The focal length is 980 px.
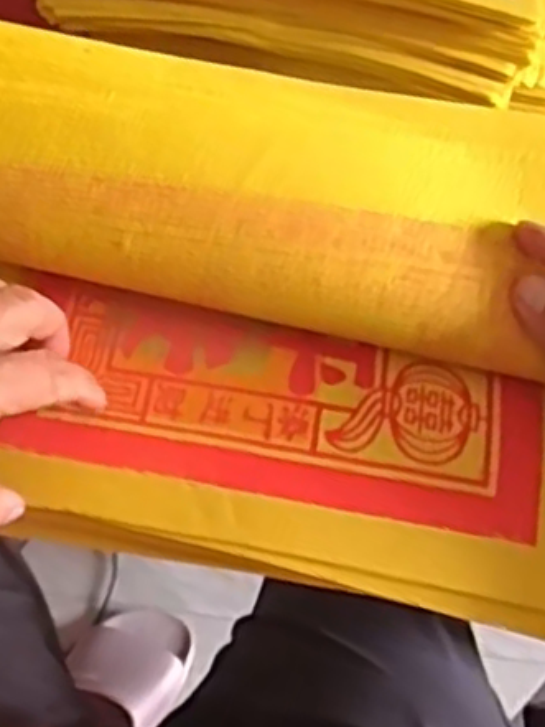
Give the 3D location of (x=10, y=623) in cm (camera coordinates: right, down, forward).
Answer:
(-13.8, 13.7, 52.0)

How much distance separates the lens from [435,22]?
498 mm

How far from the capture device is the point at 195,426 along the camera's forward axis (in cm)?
38.8

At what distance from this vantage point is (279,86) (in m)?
0.376

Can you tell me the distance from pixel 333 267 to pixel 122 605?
0.663 m

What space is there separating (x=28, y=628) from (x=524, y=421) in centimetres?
29.3

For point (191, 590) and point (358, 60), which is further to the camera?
point (191, 590)

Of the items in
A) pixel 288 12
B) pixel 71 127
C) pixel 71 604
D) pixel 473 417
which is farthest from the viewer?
pixel 71 604

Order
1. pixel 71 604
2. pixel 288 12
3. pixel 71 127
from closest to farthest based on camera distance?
pixel 71 127 < pixel 288 12 < pixel 71 604

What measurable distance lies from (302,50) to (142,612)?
2.009ft

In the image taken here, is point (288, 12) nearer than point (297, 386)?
No

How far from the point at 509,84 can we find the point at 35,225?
0.270 meters

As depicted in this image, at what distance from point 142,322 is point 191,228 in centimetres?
6.0

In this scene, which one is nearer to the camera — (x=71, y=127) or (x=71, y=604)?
(x=71, y=127)

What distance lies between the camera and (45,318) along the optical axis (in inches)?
14.27

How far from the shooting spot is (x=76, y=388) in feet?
1.160

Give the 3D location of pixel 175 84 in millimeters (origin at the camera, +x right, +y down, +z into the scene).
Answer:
(-36, -105, 363)

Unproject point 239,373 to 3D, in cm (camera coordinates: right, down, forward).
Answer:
(-1.3, 0.4, 39.7)

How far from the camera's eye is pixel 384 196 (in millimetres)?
377

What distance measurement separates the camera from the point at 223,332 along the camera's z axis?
1.336 ft

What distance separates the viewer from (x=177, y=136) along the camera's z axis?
362mm

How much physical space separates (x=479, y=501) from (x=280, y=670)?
0.199m

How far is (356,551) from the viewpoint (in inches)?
14.39
